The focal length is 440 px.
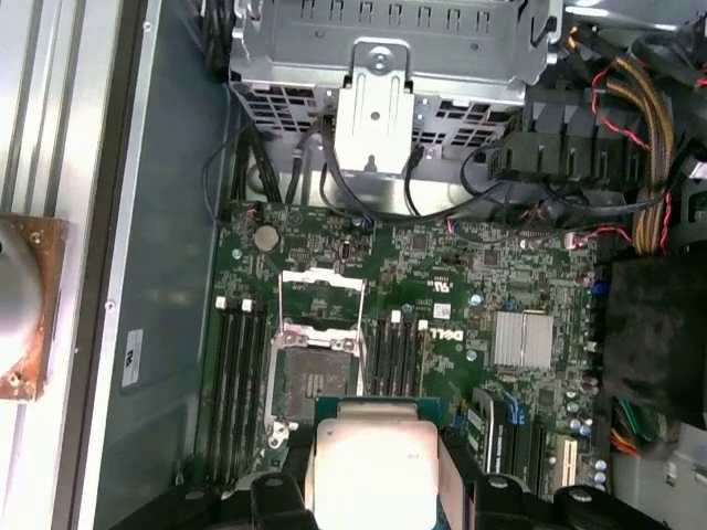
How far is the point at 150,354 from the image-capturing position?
10.37 inches

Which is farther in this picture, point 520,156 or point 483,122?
point 483,122

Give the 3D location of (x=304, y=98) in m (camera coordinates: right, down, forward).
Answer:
(-0.033, -0.118, 0.303)

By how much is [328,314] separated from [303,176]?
120 mm

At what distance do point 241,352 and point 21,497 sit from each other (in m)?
0.232

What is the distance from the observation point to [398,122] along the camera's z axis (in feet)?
0.910

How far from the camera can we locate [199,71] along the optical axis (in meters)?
0.288

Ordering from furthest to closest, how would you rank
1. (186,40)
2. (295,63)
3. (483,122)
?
(483,122) → (295,63) → (186,40)

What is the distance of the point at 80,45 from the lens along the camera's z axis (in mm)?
396

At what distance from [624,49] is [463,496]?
0.278 metres

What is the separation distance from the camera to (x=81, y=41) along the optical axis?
1.299 feet

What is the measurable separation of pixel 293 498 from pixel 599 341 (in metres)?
0.316

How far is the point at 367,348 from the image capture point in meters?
0.347

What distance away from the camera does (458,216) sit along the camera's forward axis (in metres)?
0.364

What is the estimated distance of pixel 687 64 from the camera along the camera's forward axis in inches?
10.60

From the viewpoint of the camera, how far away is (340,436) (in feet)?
0.492

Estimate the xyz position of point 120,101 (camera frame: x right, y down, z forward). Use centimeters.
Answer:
(-11.1, -8.2, 21.0)

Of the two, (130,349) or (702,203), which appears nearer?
(130,349)

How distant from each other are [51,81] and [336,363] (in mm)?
362

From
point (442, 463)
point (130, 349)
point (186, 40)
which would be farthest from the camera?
point (186, 40)

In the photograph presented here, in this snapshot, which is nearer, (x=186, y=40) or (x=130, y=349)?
(x=130, y=349)

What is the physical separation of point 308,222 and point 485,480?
0.272m

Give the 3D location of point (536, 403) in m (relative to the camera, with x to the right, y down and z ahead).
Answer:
(0.146, 0.106, 0.343)
